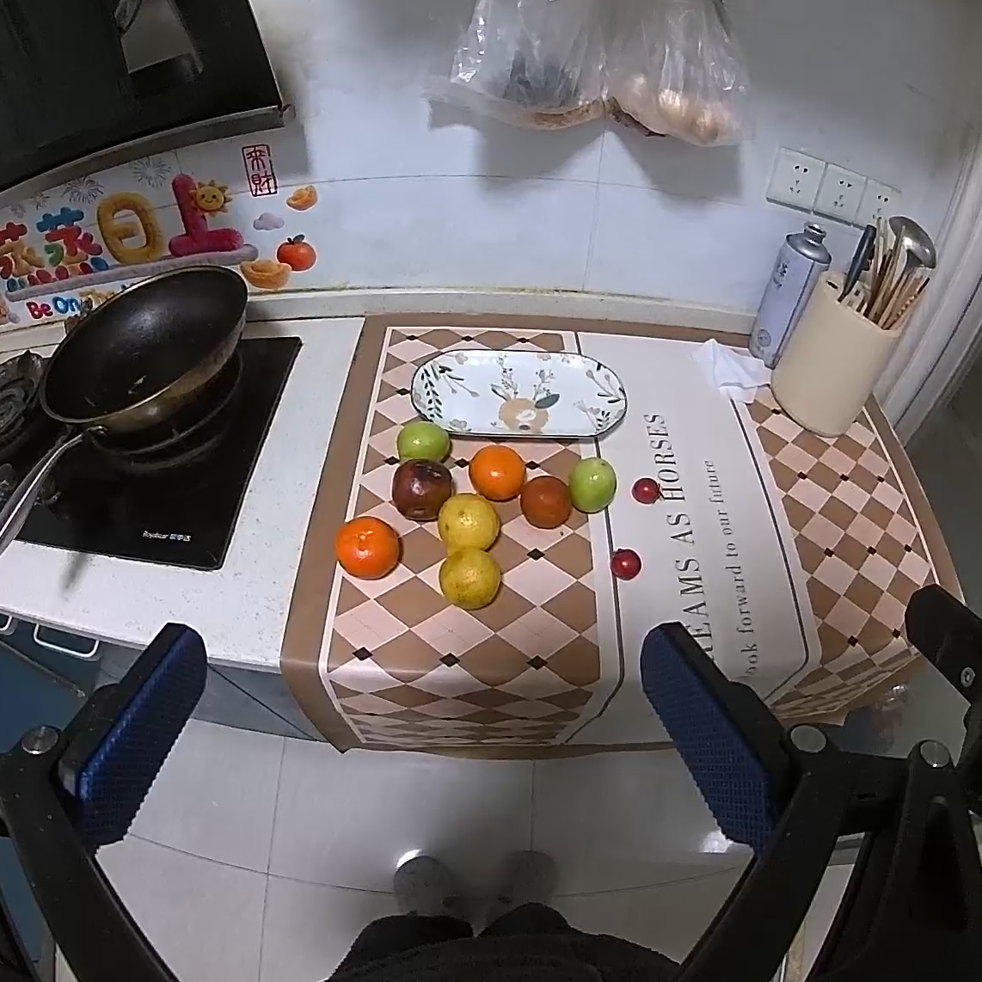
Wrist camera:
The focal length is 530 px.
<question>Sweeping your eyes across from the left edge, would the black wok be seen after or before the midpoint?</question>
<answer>Before.</answer>
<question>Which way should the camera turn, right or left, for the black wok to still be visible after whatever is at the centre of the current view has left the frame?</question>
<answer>Left.</answer>
